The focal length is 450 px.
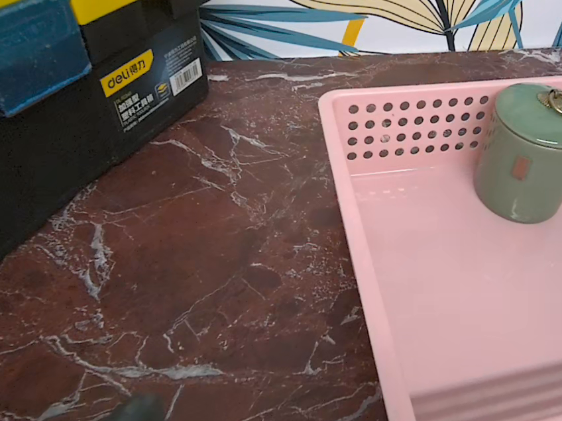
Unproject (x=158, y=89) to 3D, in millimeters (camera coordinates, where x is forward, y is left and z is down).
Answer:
(433, 108, -106)

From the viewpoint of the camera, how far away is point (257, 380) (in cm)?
29.6

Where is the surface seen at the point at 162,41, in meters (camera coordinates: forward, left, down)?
(0.415, 0.101, -0.143)

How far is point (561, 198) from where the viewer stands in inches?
13.21

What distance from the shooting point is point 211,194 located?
1.328 feet

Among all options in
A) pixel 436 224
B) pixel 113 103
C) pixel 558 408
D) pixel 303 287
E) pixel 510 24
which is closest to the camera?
pixel 558 408

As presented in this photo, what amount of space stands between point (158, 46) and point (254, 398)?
287mm

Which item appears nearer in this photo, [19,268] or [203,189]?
[19,268]

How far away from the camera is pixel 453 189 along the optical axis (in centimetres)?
38.3

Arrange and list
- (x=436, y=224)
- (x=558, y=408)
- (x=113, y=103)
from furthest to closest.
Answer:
1. (x=113, y=103)
2. (x=436, y=224)
3. (x=558, y=408)

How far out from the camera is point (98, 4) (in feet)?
1.097

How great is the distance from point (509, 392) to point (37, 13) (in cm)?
36.8

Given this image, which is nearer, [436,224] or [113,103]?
[436,224]

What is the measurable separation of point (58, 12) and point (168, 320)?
0.661ft

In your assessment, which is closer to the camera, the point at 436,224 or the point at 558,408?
the point at 558,408

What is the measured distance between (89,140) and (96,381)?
0.580 ft

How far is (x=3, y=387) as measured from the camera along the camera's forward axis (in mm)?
313

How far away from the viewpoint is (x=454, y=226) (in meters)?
0.356

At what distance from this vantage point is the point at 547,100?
0.305 m

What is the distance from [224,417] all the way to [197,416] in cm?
1.5

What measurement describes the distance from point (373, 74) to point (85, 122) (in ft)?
1.021

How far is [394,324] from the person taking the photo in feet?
1.001

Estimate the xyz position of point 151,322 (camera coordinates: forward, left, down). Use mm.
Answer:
(330, 81, 67)
